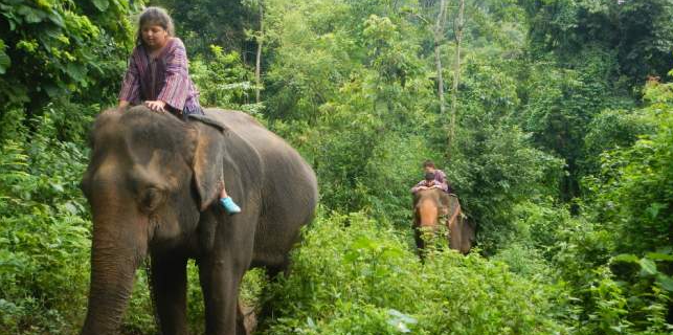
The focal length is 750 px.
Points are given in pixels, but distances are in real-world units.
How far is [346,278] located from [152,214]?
1.92 metres

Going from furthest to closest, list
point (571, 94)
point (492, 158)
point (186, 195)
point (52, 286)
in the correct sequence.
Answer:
point (571, 94) > point (492, 158) > point (52, 286) > point (186, 195)

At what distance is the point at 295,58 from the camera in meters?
21.4

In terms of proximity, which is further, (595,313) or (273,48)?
(273,48)

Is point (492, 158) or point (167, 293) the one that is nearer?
point (167, 293)

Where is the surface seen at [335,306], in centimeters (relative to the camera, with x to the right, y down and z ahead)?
(-1, 95, 517)

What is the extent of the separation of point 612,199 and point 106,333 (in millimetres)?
4574

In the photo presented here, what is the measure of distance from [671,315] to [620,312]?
4.00 feet

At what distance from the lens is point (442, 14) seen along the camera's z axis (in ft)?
67.6

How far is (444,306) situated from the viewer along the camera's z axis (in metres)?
4.44

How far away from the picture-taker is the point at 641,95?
72.4 feet

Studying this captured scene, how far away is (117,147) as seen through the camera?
379 centimetres

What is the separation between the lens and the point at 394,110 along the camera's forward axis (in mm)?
16749

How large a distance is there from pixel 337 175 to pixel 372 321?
449 inches

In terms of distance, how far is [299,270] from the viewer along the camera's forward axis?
5.57 m

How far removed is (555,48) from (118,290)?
901 inches

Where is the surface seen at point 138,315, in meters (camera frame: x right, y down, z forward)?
(-1.53, 1.14, 5.83)

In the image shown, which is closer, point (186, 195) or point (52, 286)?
point (186, 195)

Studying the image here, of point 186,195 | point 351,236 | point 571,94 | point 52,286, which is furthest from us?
point 571,94

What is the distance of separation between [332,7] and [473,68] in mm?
5650

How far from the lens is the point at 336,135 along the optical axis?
54.1 ft

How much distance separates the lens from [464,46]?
33.7 m

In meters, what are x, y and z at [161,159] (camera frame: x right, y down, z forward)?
(-0.91, -0.04, 3.93)
